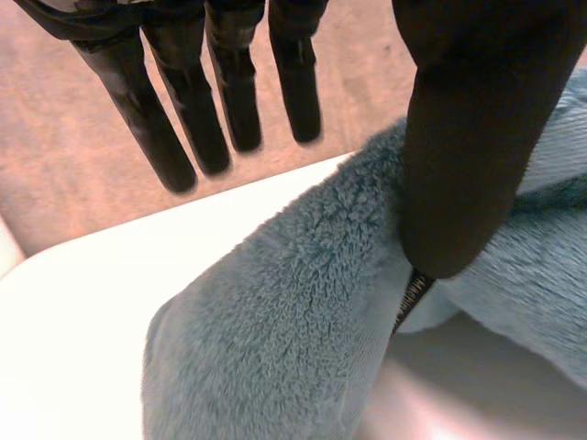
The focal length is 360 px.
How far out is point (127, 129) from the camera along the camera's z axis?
55.3 cm

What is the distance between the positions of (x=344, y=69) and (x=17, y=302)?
0.558m

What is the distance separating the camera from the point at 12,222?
55.5cm

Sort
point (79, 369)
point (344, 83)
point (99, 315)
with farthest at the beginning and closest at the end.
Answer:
1. point (344, 83)
2. point (99, 315)
3. point (79, 369)

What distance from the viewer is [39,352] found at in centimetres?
29.6

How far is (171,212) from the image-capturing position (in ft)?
1.902

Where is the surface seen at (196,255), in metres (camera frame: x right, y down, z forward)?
(-0.106, 0.035, 0.392)

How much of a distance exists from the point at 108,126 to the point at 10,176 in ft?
0.539

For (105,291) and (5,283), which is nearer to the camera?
(105,291)

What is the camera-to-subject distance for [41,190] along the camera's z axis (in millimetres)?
552

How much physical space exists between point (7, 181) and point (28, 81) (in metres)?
0.153

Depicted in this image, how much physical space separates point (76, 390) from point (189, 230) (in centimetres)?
24.9

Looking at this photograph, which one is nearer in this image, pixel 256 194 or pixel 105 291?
pixel 105 291

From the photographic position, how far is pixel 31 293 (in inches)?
16.20

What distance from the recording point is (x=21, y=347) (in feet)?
1.009

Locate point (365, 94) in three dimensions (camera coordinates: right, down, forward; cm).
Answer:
(12.2, -22.0, 61.7)

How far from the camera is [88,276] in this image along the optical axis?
41.7 cm

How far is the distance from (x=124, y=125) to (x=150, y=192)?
11.0 centimetres

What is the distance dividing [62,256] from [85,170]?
0.138 metres

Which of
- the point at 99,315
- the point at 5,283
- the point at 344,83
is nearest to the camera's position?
the point at 99,315

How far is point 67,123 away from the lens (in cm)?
53.2

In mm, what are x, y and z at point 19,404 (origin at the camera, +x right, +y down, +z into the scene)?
(-189, 125, 247)

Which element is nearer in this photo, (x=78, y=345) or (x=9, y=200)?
(x=78, y=345)
